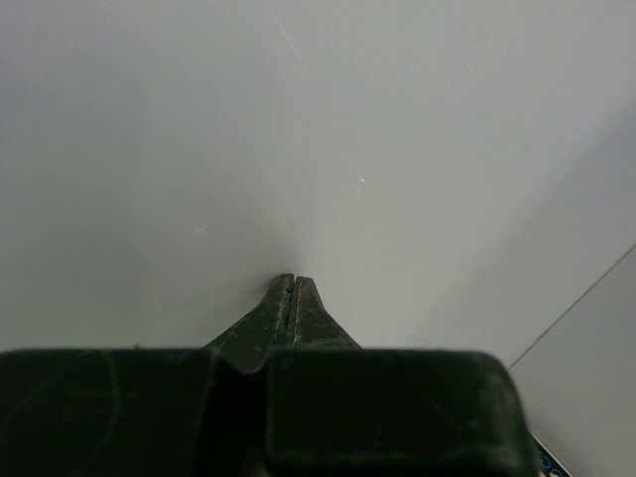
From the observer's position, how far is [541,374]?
55.6 cm

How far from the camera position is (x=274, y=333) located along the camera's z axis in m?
0.090

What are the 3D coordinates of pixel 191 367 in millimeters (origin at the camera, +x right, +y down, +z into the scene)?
(-11, 11, 36)

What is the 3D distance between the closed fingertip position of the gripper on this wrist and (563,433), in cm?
61.0

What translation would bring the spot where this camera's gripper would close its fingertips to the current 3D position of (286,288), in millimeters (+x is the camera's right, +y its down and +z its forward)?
(-3, -1, -20)

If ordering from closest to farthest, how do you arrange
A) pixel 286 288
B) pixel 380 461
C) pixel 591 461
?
pixel 380 461 < pixel 286 288 < pixel 591 461

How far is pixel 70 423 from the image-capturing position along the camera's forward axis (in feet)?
0.101

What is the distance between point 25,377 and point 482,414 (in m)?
0.038

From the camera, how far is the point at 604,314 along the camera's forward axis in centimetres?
46.0

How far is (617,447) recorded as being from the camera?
0.500 meters

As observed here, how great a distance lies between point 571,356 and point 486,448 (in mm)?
599

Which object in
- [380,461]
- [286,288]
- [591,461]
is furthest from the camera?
[591,461]

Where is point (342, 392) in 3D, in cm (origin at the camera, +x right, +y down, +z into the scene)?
(0.3, 1.2, 3.2)

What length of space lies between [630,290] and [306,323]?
0.491 meters

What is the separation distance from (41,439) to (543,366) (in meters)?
0.647

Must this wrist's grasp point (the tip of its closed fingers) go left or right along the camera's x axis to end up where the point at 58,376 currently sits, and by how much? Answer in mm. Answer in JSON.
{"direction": "left", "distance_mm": 16}

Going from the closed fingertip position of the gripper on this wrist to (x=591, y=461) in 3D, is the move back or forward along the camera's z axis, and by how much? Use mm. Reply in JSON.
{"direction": "forward", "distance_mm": 387}

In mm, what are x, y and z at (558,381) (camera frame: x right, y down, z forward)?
(346, 194, 537)

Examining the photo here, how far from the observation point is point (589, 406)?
51.2 cm

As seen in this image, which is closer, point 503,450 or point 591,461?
point 503,450

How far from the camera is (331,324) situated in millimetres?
97

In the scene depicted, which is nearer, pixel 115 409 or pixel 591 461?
pixel 115 409

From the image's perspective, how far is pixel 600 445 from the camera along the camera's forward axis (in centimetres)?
51.7

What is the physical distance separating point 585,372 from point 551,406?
92 mm

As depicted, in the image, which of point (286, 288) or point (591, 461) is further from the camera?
point (591, 461)

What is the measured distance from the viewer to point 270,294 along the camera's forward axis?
0.123 m

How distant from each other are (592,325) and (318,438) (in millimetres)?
571
